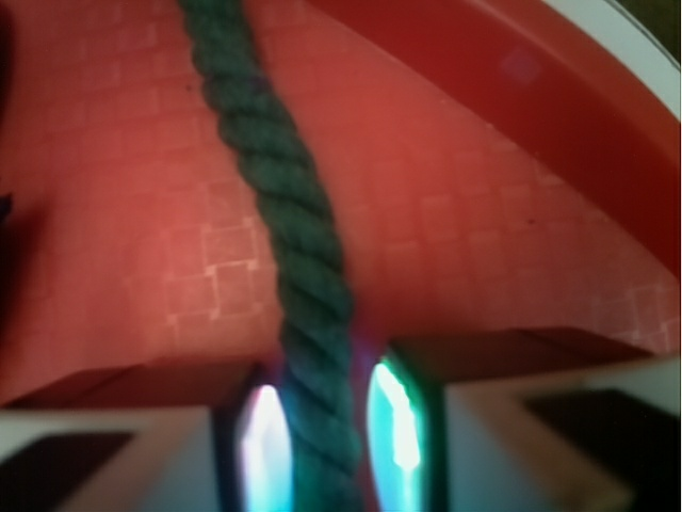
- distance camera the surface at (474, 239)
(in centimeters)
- Around 6.9 cm
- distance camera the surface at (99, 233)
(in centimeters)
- Around 6.9 cm
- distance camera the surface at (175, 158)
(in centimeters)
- Around 7.0 cm
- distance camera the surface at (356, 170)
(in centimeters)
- Around 7.0 cm
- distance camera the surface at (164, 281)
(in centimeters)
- Around 6.8 cm
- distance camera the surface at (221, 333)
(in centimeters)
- Around 6.7 cm
